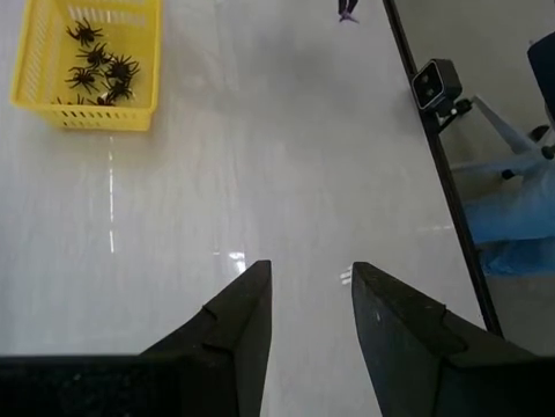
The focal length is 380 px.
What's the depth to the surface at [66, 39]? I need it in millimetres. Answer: Seen from the camera, the surface at [66, 39] lies at a depth of 380 millimetres.
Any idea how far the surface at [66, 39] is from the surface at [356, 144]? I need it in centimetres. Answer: distance from the surface at [66, 39] to the surface at [356, 144] is roughly 32.2 centimetres
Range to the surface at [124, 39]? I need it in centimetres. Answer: From the viewpoint of this photo, the surface at [124, 39] is 39.4 centimetres away.
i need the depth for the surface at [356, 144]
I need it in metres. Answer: The depth of the surface at [356, 144] is 0.421 metres.
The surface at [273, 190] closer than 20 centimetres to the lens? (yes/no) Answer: no
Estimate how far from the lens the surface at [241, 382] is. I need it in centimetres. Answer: Relative to the camera, the surface at [241, 382] sits at a depth of 6.2 centimetres.
